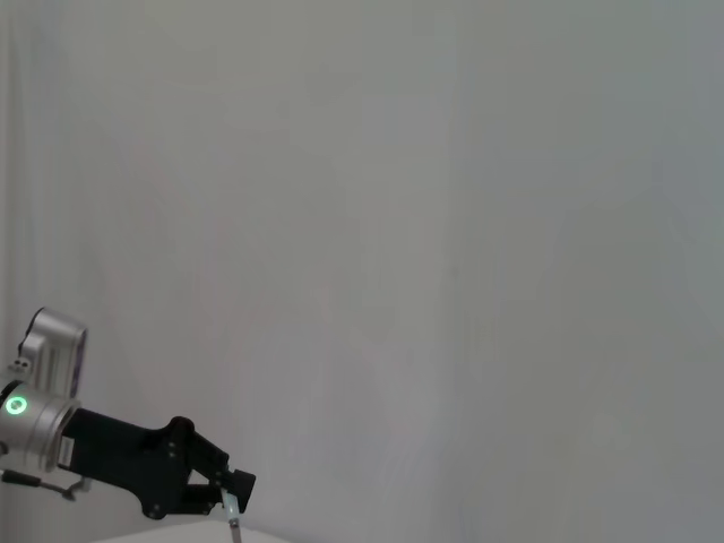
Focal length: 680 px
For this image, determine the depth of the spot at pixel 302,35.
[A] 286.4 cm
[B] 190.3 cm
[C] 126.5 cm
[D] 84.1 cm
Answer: D
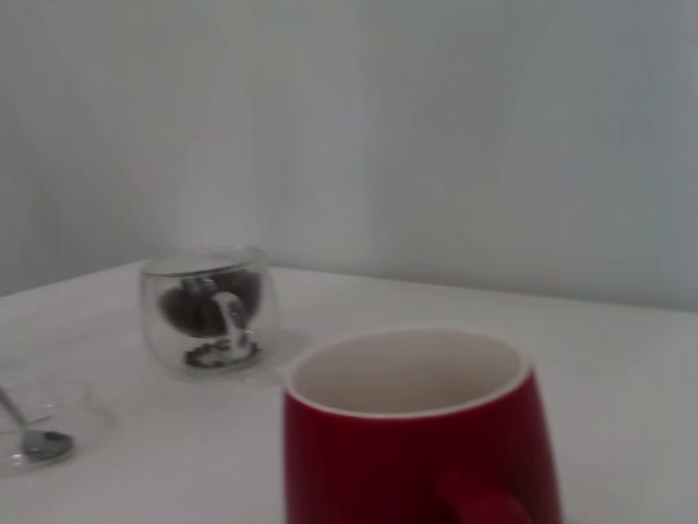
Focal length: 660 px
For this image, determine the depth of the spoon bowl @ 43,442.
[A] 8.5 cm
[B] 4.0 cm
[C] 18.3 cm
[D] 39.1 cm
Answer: D
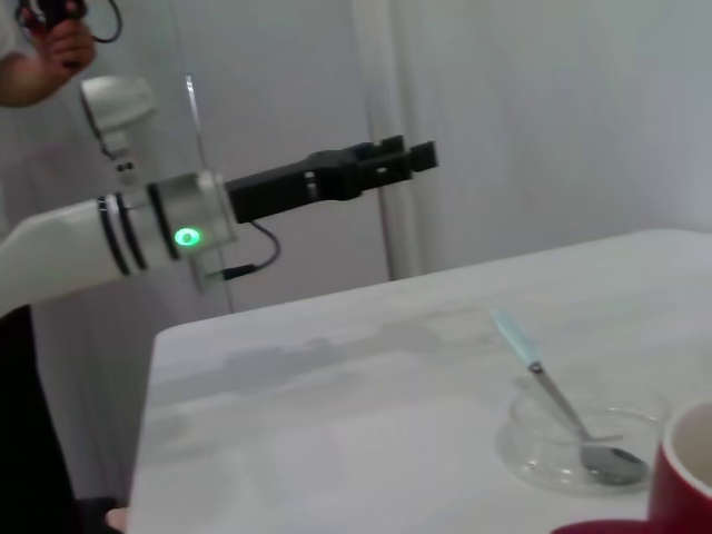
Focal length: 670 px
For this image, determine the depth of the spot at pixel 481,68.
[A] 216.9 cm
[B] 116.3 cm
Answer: B
